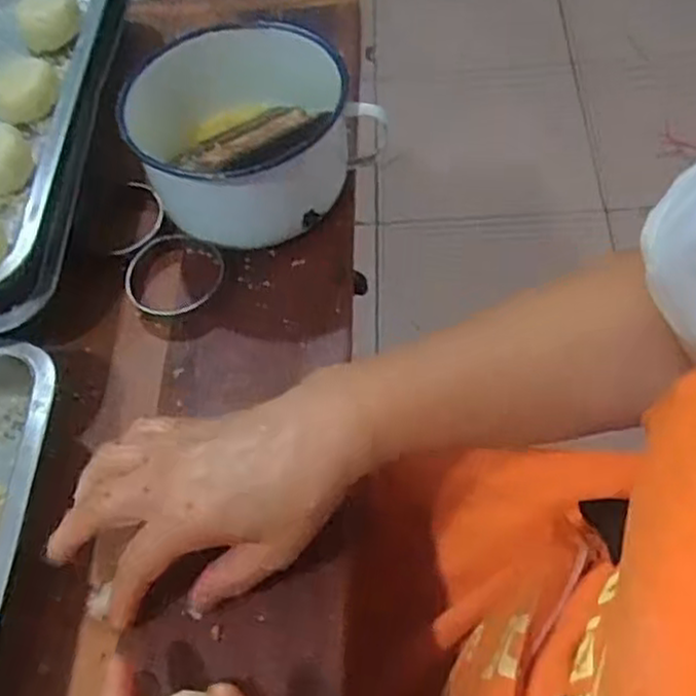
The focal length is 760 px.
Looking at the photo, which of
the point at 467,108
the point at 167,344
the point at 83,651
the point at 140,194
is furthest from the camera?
the point at 467,108

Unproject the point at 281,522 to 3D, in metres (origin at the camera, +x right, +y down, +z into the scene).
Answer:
(-0.031, 0.082, 0.355)

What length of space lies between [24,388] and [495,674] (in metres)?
0.32

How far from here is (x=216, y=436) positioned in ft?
1.23

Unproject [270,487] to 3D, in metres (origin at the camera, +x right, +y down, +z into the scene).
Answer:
(-0.036, 0.065, 0.353)

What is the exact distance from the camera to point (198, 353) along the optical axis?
49.6 cm

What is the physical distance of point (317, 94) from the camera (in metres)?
0.56

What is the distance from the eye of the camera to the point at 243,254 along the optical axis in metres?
0.53

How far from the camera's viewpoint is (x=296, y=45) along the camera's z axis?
52.9cm

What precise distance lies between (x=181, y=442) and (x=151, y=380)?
0.12 metres

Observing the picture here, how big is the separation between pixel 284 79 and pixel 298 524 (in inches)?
13.57

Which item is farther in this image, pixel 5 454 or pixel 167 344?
pixel 167 344

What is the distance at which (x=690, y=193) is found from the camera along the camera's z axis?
13.08 inches

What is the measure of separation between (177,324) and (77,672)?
219 mm

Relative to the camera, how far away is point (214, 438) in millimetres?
374

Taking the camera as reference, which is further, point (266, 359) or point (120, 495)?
point (266, 359)

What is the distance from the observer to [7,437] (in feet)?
1.50

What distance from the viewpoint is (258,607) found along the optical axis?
0.40 metres

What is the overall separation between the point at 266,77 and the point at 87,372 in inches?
9.83

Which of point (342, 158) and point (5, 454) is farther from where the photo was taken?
point (342, 158)

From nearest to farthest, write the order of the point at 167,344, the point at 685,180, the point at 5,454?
the point at 685,180, the point at 5,454, the point at 167,344

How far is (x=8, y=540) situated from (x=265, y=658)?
0.479 ft

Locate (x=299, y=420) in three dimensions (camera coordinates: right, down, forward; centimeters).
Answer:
(-2.3, 3.5, 36.3)
